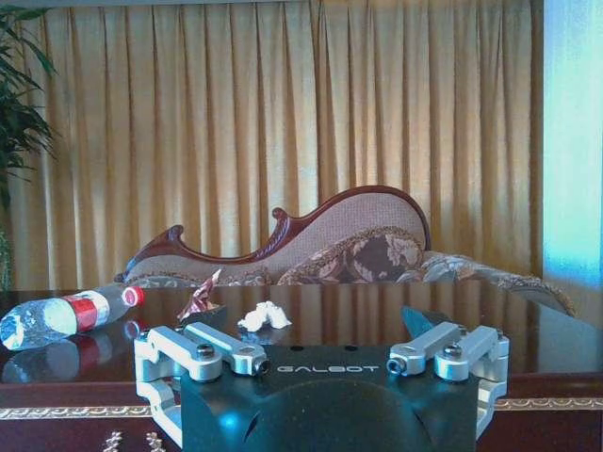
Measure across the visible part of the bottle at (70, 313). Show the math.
Physical size ≈ 5.2 cm
Endpoints: (67, 296), (75, 333)
Apparent size = √((75 − 67)² + (333 − 296)²) = 38 px
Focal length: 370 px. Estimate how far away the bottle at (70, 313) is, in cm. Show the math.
Depth = focal length × physical size ÷ apparent size = 370 × 5.2 ÷ 38 = 50.6 cm
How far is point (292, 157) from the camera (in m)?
2.504
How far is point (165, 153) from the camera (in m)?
2.504
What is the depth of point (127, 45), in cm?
245.9
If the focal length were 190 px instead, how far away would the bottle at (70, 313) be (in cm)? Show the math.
Depth = focal length × physical size ÷ apparent size = 190 × 5.2 ÷ 38 = 26.0 cm
